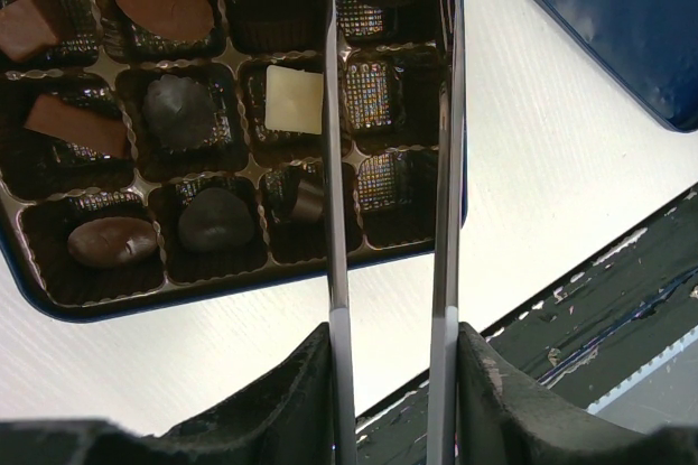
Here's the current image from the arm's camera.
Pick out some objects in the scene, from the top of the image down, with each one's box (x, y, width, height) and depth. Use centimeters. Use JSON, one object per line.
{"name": "white chocolate", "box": [264, 65, 60, 69], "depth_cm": 21.7}
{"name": "brown chocolate", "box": [142, 75, 74, 75], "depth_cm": 20.3}
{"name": "brown chocolate", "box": [25, 94, 103, 64], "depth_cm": 18.7}
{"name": "brown chocolate", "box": [290, 179, 34, 44], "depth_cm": 23.0}
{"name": "brown chocolate", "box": [178, 187, 79, 66], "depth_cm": 22.2}
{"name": "brown chocolate", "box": [67, 217, 90, 52], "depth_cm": 21.3}

